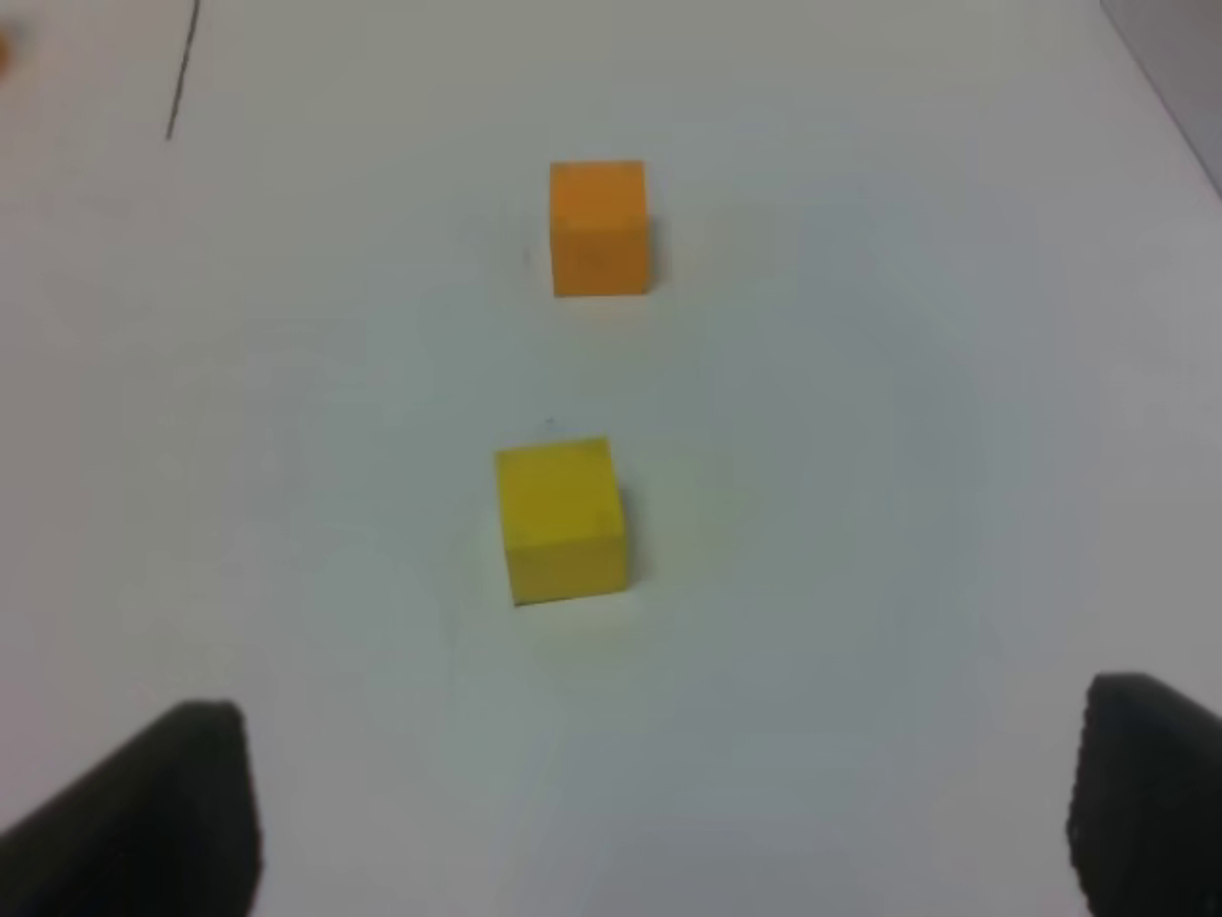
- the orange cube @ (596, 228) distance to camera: 46.9 centimeters.
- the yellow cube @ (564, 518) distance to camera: 38.2 centimeters.
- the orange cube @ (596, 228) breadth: 4.0 centimeters.
